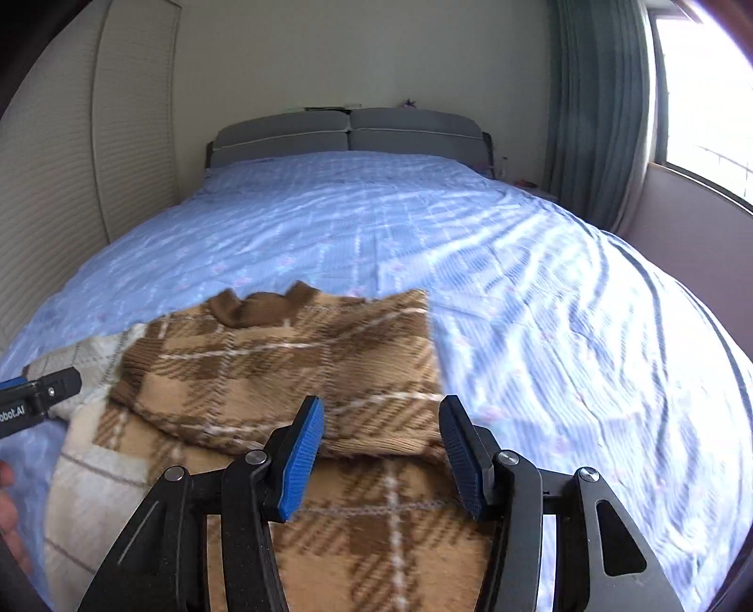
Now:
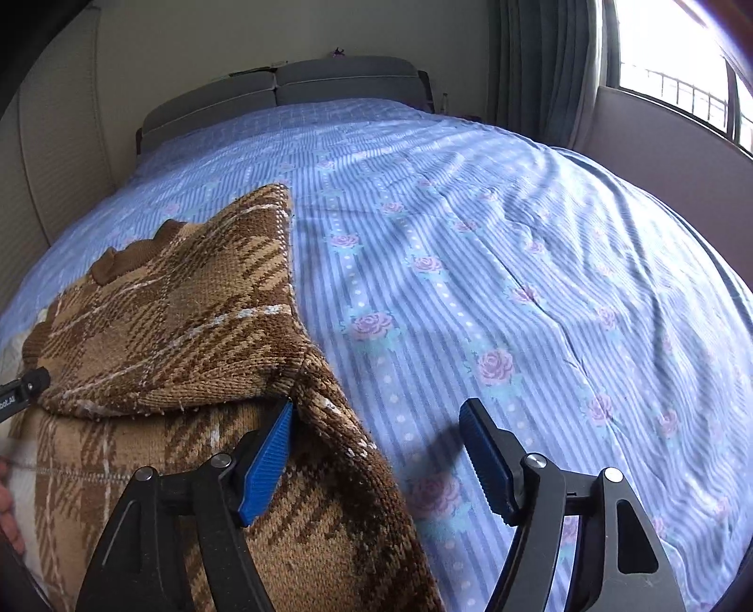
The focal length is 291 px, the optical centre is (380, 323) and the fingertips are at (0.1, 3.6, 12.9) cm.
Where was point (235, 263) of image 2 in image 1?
[407, 355]
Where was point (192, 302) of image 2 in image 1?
[370, 376]
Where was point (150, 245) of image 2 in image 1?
[283, 303]
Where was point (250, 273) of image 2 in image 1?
[419, 366]
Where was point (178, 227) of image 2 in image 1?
[311, 292]
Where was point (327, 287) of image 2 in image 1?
[458, 381]
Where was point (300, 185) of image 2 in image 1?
[414, 273]
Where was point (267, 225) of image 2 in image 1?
[424, 328]
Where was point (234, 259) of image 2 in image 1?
[406, 351]
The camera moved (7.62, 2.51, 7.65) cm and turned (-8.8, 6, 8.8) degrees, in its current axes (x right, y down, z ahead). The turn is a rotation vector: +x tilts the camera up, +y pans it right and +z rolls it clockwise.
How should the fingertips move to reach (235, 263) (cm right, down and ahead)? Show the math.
Same point in image 1: (407, 355)
Lens distortion: too large to triangulate
Depth by eye ≈ 14.1 cm
Right of the camera ≈ -7.9 cm
Down from the camera ≈ -3.2 cm
Offset = (right, down, depth) - fingertips = (-7.9, -3.2, 14.1) - (0.1, 3.6, 12.9) = (-8.0, -6.8, 1.2) cm
Between the fingers? no
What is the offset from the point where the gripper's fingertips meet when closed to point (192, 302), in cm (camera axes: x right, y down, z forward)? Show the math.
Same point in image 1: (370, 376)
Lens distortion: too large to triangulate
Depth by eye ≈ 13.3 cm
Right of the camera ≈ -10.2 cm
Down from the camera ≈ -1.1 cm
Offset = (right, down, depth) - fingertips = (-10.2, -1.1, 13.3) - (0.1, 3.6, 12.9) = (-10.3, -4.7, 0.4) cm
Between the fingers? no
